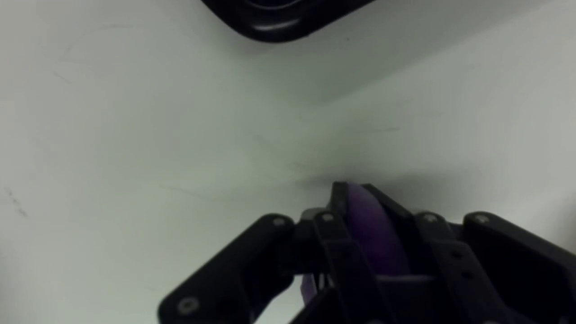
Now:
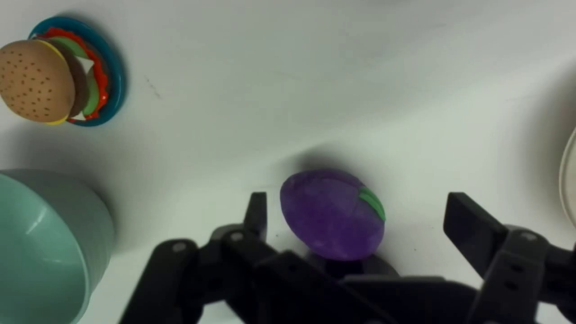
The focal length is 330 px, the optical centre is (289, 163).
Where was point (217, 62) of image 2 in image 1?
[93, 174]
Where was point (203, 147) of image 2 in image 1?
[82, 284]
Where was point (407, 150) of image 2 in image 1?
hidden
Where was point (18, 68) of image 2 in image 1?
out of view
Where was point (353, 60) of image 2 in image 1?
[272, 176]
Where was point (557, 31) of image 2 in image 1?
[560, 142]
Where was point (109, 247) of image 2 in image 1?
out of view
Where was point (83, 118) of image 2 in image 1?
out of view
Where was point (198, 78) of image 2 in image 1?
[71, 194]
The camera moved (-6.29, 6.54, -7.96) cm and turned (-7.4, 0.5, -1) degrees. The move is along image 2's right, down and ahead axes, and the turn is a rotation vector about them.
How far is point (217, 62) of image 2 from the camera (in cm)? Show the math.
Match in image 1: (93, 174)
Lens distortion: small
With the camera's turn undone = (93, 174) rotated by (7.4, -0.5, 1) degrees = (88, 128)
Shift in x = 88 - 217 = -129 px
Pixels from centre = 88 - 289 = -201 px
Depth = (focal length * move right - pixels from centre * move ahead) / shift = (330 * (-6.29) - (-201) * (-7.96)) / (-129) = (-2075.7 - 1599.96) / (-129) = -3675.66 / (-129) = 28.5 cm
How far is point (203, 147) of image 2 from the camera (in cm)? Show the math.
Match in image 1: (82, 284)
Lens distortion: small
With the camera's turn undone = (82, 284) rotated by (7.4, -0.5, 1) degrees = (84, 235)
Shift in x = 84 - 203 = -119 px
Pixels from centre = 84 - 289 = -205 px
Depth = (focal length * move right - pixels from centre * move ahead) / shift = (330 * (-6.29) - (-205) * (-7.96)) / (-119) = (-2075.7 - 1631.8) / (-119) = -3707.5 / (-119) = 31.2 cm
